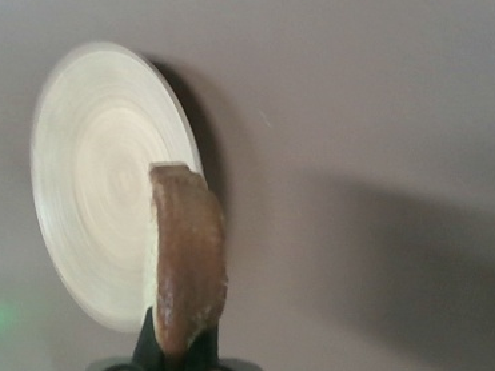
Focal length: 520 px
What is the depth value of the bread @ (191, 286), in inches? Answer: That's 4.9 inches.
